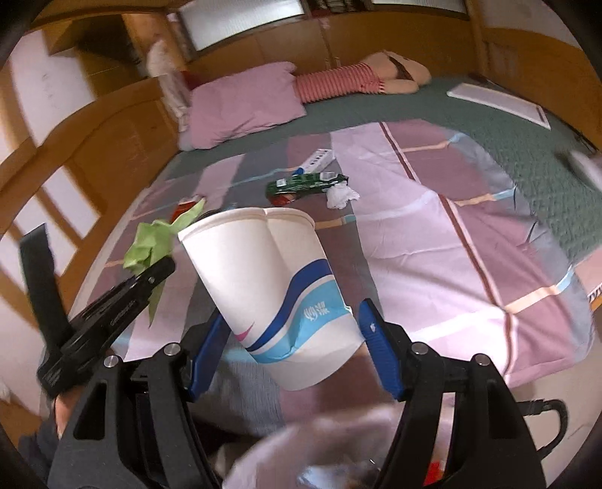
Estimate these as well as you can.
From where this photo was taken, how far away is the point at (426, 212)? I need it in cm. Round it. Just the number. 31
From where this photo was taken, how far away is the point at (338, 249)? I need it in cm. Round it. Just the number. 32
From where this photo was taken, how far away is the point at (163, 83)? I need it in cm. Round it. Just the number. 82
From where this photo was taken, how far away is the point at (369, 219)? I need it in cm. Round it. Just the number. 34
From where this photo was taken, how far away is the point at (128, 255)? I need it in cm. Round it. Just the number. 18
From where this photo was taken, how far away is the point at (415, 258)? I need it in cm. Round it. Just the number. 27
